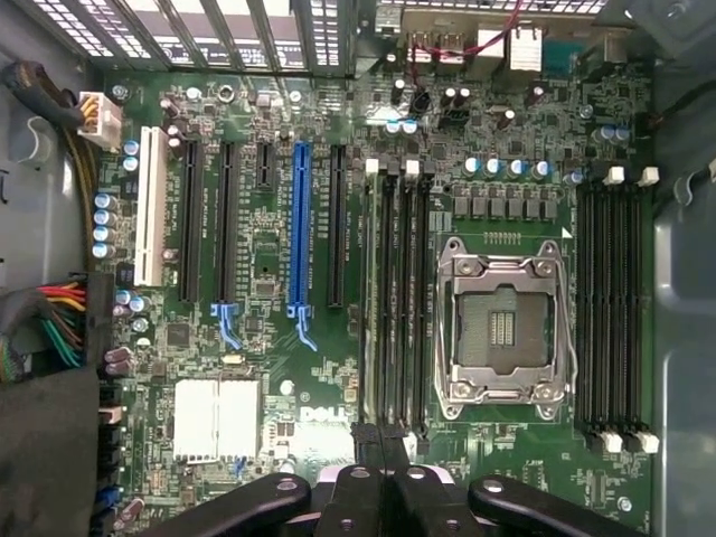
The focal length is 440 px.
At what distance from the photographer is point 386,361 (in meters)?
0.25

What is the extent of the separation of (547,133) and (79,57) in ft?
0.87

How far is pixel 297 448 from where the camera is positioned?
246mm

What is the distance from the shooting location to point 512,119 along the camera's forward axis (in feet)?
0.82

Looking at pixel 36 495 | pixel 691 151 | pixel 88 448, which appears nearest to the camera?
pixel 36 495

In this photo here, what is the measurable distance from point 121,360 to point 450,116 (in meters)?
0.23

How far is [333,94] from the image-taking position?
25.5 centimetres

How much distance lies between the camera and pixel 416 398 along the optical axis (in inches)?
9.74

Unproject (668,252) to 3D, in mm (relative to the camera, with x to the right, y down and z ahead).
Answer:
(180, -12, 251)

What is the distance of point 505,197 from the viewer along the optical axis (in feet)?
0.84

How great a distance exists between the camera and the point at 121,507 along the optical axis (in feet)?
0.79

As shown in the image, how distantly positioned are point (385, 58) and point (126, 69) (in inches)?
5.84

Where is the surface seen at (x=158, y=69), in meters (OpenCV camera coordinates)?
(-0.114, -0.117, 0.251)

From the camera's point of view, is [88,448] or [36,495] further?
[88,448]

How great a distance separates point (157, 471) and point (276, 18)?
243mm

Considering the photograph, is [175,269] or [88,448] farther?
[175,269]

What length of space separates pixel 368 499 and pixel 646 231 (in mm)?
249

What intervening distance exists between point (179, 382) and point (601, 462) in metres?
0.24

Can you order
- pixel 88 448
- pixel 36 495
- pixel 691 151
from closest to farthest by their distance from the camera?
pixel 36 495, pixel 88 448, pixel 691 151

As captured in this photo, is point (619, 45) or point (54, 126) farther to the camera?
point (619, 45)

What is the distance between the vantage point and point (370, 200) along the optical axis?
9.87 inches

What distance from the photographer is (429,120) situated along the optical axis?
256 millimetres

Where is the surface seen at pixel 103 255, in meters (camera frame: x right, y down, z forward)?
(-0.138, -0.010, 0.237)
